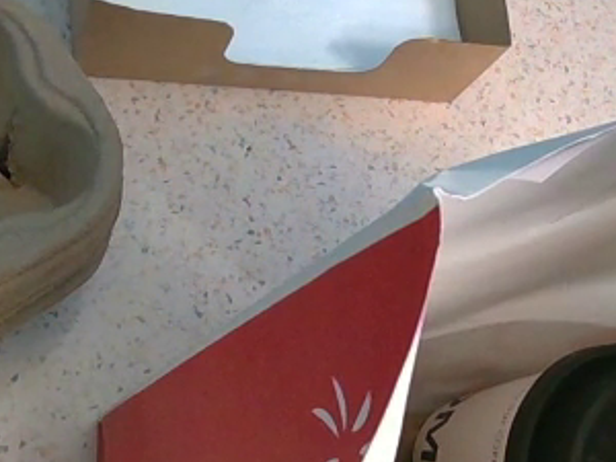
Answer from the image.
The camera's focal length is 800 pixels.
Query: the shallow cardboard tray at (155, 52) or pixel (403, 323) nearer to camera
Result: The nearer one is pixel (403, 323).
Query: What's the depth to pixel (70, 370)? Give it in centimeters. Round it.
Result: Looks like 33 centimeters.
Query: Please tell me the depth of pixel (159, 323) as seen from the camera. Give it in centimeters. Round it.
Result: It's about 35 centimeters away.
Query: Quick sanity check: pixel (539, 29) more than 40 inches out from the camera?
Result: no
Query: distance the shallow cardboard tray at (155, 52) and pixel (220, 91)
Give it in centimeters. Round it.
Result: Around 5 centimeters.
